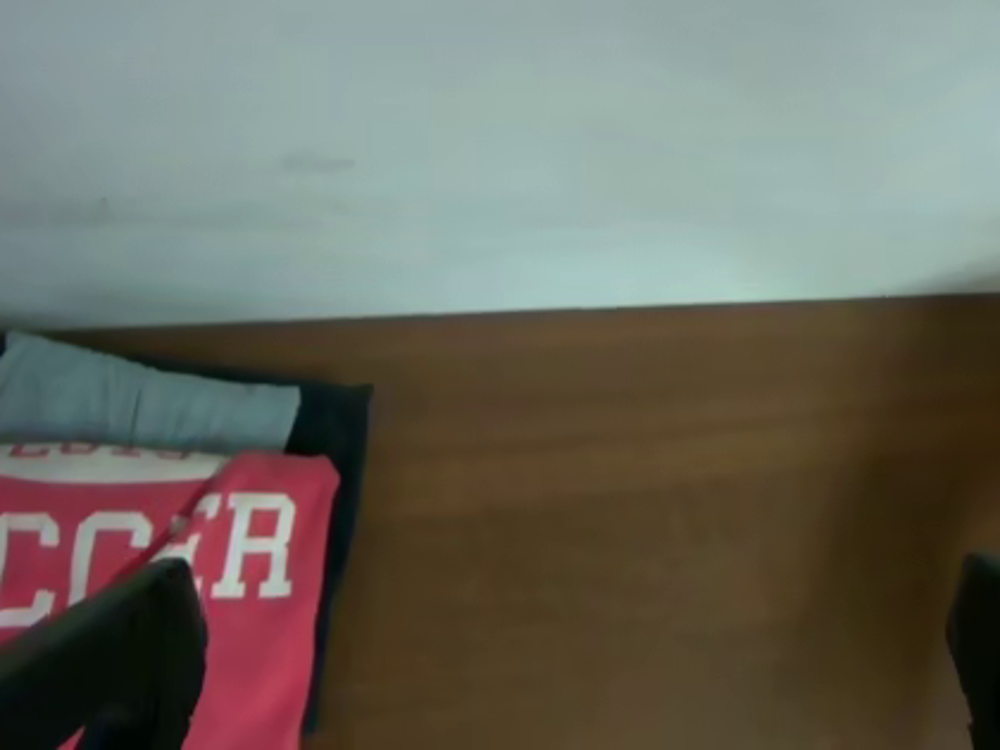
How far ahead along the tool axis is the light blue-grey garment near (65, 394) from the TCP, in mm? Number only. 268
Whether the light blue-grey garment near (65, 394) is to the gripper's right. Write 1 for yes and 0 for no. 0
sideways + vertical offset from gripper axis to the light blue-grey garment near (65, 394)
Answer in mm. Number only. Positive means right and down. [-267, 136]
